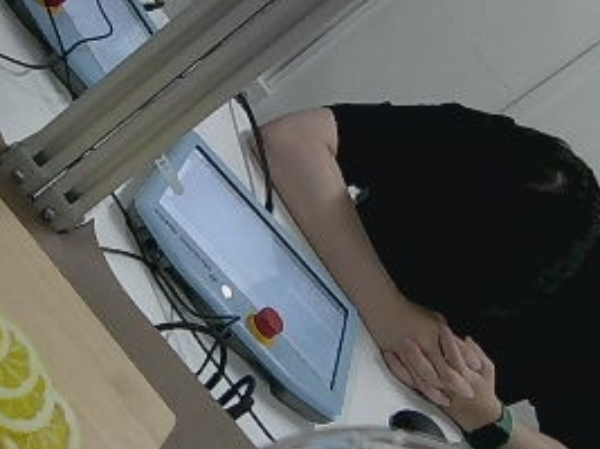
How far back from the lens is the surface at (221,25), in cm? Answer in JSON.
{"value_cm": 62.4}
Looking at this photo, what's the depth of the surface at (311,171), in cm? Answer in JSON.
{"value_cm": 128.5}
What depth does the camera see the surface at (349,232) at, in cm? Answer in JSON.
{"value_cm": 128.0}
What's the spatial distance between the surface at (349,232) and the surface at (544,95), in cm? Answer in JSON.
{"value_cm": 139.9}
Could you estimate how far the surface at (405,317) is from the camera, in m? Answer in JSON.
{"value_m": 1.272}
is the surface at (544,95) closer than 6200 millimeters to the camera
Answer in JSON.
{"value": true}
